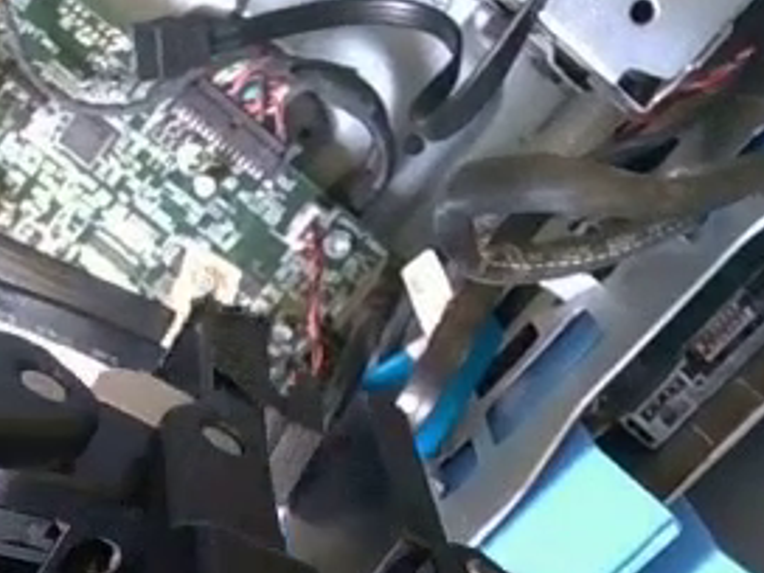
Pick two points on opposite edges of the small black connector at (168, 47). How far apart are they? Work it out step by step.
Physical span ≈ 1.9 cm
Edges: (136, 47), (214, 47)
Span in the image = 214 - 136 = 78 px
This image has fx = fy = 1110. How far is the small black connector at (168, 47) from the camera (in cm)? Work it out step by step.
Depth = focal length * physical span / span in the image = 1110 * 1.9 / 78 = 27.0 cm
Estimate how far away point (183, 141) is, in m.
0.302
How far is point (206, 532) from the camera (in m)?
0.097
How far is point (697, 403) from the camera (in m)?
0.185
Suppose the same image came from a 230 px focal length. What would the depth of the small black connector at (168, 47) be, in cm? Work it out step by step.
Depth = focal length * physical span / span in the image = 230 * 1.9 / 78 = 5.6 cm
